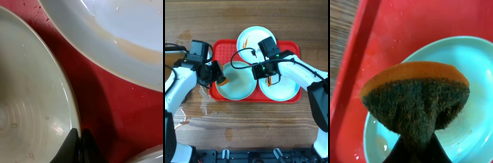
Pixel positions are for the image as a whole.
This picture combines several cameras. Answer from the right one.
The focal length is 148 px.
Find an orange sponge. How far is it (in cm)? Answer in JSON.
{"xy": [416, 98], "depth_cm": 6.5}
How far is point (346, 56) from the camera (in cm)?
10.6
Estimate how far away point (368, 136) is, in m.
0.14
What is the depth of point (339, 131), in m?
0.13
